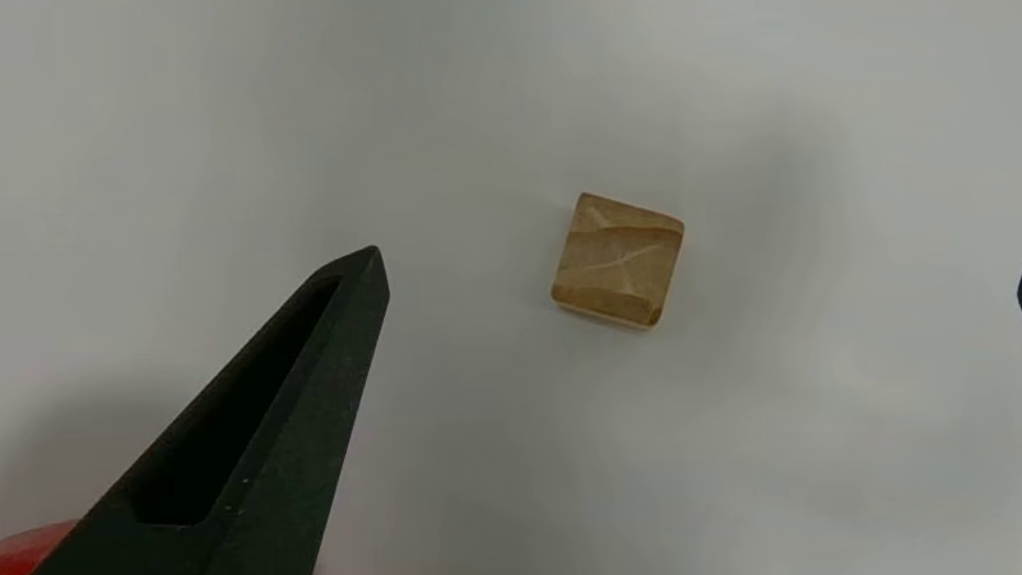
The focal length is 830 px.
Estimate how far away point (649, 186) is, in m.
0.22
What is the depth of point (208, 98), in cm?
21.7
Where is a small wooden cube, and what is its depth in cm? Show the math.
Position in the image: (619, 254)
Edge pixels: (602, 317), (633, 207)
Apparent span = √((633 − 602)² + (317 − 207)²) = 114 px
Actual span ≈ 2.5 cm
Depth = focal length × actual span ÷ apparent span = 830 × 2.5 ÷ 114 = 18.2 cm
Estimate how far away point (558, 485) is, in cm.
20.9
